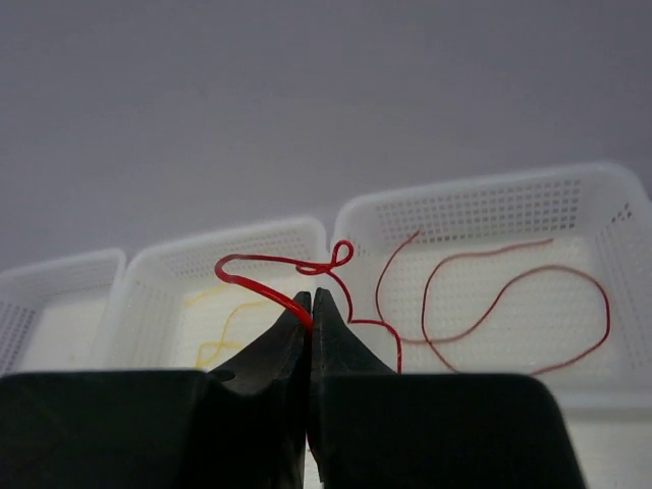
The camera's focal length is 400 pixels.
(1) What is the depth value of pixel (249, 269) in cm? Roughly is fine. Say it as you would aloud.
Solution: Sixty-four centimetres
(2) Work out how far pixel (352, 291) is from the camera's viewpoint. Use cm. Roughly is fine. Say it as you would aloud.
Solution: Fifty-five centimetres
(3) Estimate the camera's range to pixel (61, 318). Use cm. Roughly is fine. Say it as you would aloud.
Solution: Seventy-nine centimetres
